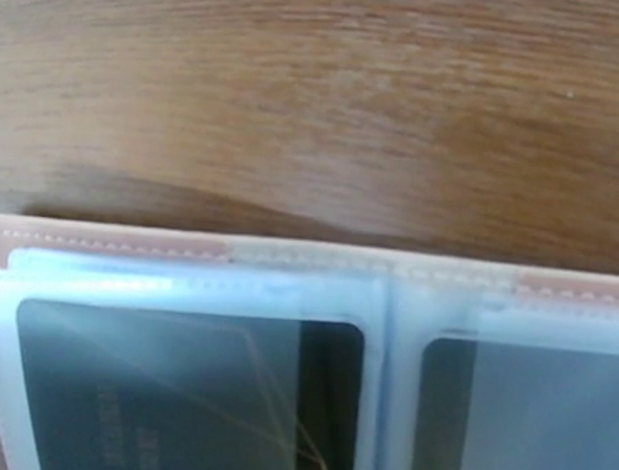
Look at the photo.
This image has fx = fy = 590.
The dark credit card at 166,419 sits 3 inches from the camera.
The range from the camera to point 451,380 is 3 inches.
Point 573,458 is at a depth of 3 inches.
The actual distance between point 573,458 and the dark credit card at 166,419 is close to 2 inches.
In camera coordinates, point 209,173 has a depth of 4 inches.
